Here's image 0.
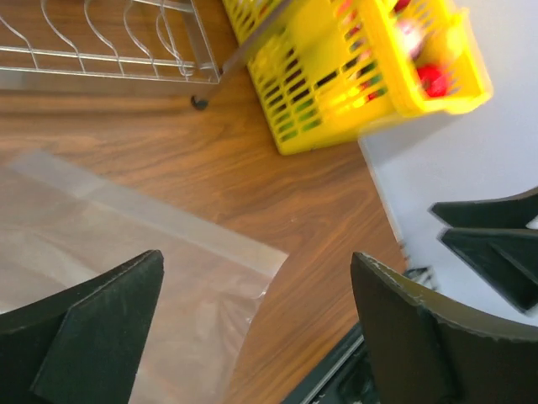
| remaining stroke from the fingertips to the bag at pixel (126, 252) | 0.114 m |
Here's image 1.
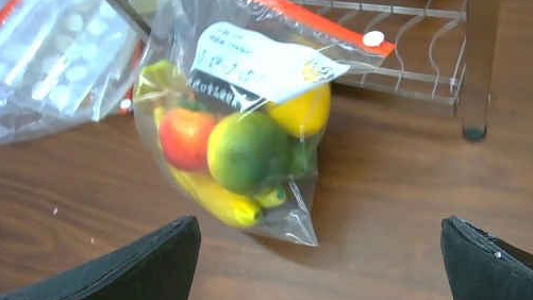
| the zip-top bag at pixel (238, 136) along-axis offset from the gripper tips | 0.160 m |
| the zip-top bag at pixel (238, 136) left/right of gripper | Left |
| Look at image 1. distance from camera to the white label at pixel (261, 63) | 0.340 m |
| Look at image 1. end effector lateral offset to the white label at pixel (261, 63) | Left: 0.048 m |
